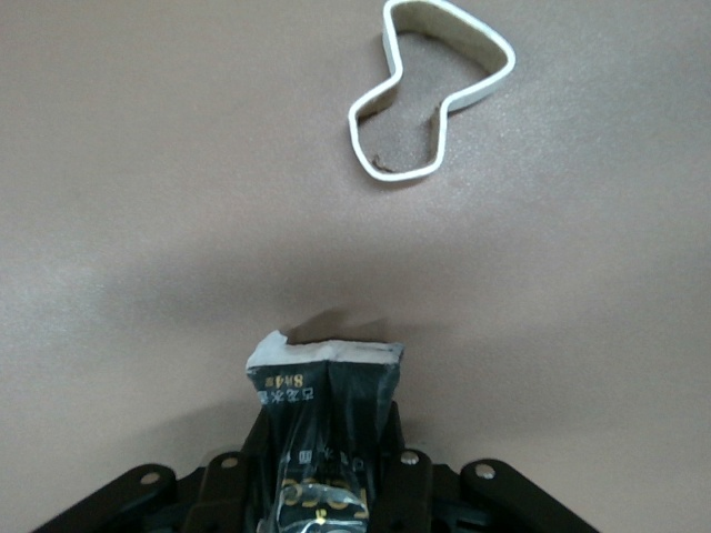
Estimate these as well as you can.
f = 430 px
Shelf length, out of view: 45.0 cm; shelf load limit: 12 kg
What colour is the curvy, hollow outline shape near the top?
White
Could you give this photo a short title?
Gripper holding a small packet
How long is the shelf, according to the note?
45.0 cm
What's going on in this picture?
A black gripper holds a small dark packet with printed lettering over a plain greyish-beige surface, where a curvy open-centred outline shape also lies.
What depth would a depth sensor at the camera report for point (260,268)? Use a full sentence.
Along the camera's viewing axis, point (260,268) is 6.1 in out.
